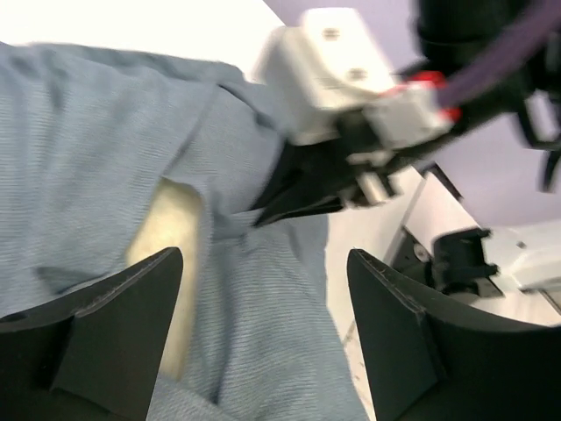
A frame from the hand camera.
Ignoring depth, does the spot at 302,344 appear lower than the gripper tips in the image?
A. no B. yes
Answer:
B
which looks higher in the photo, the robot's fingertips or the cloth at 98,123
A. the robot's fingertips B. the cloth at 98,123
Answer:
B
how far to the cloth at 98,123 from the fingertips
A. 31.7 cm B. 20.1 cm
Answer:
B
